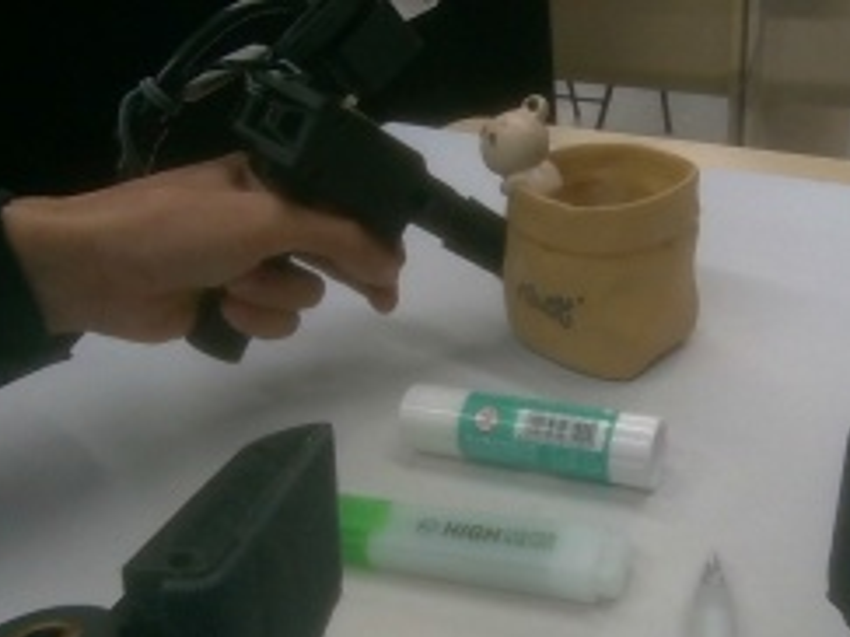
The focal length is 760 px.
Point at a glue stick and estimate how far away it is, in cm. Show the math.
Pixel: (529, 432)
Edges: (525, 469), (535, 400)
Size in pixels = sqrt((535 - 525)^2 + (469 - 400)^2) = 70 px
Actual size: about 2.5 cm
Depth = focal length * actual size / size in pixels = 760 * 2.5 / 70 = 27.1 cm
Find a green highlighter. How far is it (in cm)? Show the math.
Pixel: (484, 544)
Edges: (477, 587), (489, 512)
Size in pixels = sqrt((489 - 477)^2 + (587 - 512)^2) = 76 px
Actual size: about 2.4 cm
Depth = focal length * actual size / size in pixels = 760 * 2.4 / 76 = 24.0 cm
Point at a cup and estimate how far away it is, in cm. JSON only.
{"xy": [603, 257], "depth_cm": 28.7}
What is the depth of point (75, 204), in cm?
26.0
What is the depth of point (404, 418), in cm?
28.9
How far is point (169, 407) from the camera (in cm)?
34.9
